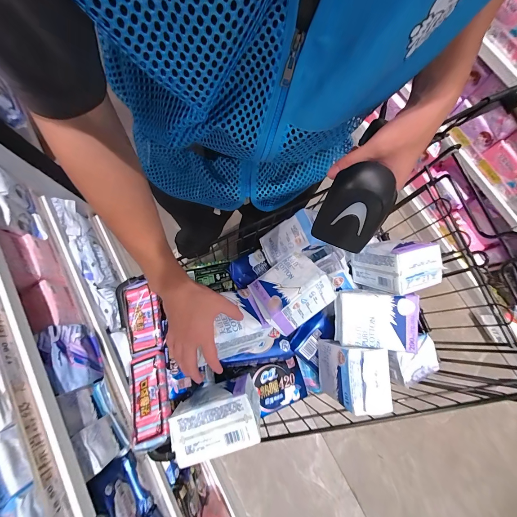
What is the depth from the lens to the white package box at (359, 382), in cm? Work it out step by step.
Edge pixels: (356, 347), (356, 416)
Real size across the view ≈ 12.1 cm
Apparent size = 416 − 347 = 69 px
Focal length ≈ 260 px
Distance = focal length × real size ÷ apparent size = 260 × 12.1 ÷ 69 = 45.6 cm
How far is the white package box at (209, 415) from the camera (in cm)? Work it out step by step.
Edge pixels: (169, 435), (260, 406)
Real size across the view ≈ 15.4 cm
Apparent size = √((260 − 169)² + (435 − 406)²) = 96 px
Distance = focal length × real size ÷ apparent size = 260 × 15.4 ÷ 96 = 41.7 cm
